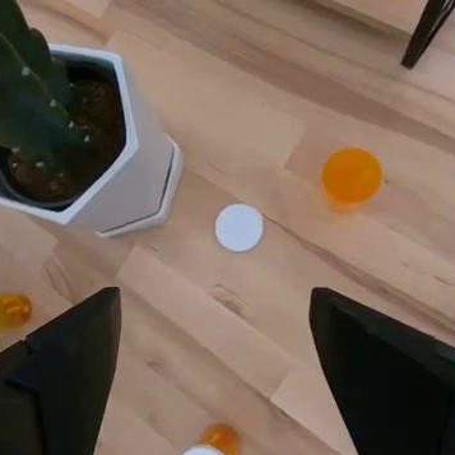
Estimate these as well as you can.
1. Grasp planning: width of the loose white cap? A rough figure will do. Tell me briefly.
About 2 inches across.
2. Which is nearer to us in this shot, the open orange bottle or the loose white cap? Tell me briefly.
The open orange bottle, it seems.
